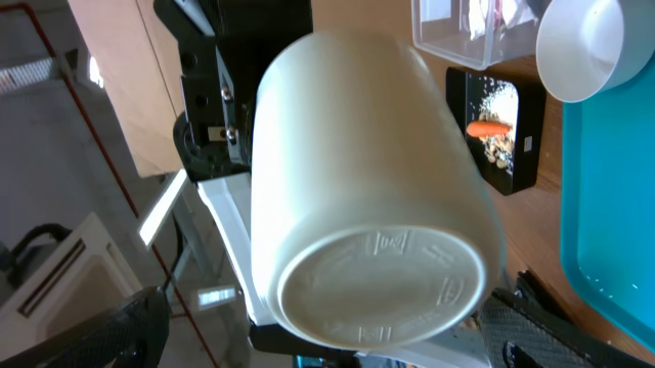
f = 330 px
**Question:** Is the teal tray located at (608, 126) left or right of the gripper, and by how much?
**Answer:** Right 31.8 centimeters

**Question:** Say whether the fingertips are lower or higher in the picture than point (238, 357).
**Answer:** Higher

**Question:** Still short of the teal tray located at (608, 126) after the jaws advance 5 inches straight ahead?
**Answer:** Yes

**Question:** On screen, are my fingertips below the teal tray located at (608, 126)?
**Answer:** Yes

